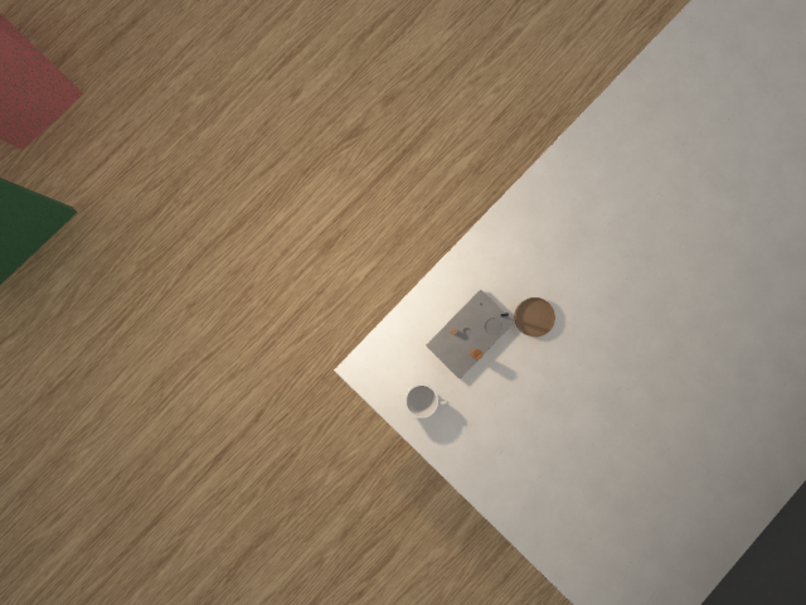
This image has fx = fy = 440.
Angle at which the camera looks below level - 85 deg
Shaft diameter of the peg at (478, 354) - 2.2 cm
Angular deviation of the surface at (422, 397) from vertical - 89 deg
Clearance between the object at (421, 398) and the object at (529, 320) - 24.5 cm
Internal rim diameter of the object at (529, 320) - 9.4 cm
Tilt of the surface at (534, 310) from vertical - 90 deg
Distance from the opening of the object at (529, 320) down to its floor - 1.4 cm
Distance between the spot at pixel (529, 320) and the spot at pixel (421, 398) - 32.6 cm
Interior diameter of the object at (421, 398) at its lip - 6.9 cm
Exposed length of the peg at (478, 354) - 4.4 cm
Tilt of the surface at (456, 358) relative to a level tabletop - 0 deg
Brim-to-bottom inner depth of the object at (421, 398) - 5.7 cm
